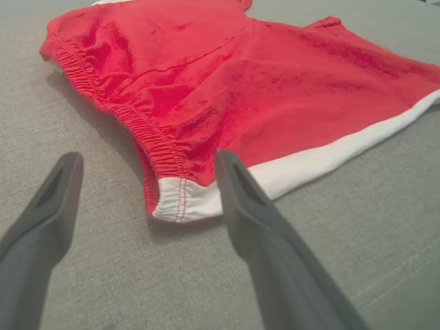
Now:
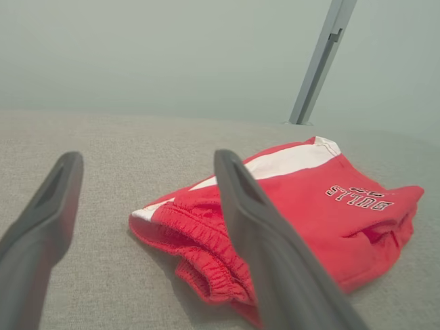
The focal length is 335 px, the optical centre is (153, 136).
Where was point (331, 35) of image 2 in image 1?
out of view
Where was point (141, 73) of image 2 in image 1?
out of view
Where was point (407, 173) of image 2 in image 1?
[305, 1]
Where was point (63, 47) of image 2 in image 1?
out of view
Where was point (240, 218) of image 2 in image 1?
on the gripper
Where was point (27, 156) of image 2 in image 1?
out of view
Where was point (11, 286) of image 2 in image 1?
on the gripper
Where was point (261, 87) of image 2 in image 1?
out of view
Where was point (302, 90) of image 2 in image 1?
out of view
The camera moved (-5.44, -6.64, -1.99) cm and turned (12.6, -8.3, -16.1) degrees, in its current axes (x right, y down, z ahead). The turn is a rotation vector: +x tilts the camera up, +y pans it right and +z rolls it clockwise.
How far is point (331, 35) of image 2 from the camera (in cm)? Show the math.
Same point in image 1: out of view, so can't triangulate
Estimated depth ≈ 83.3 cm
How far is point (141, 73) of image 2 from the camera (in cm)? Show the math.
Same point in image 1: out of view, so can't triangulate
Estimated depth ≈ 80.1 cm
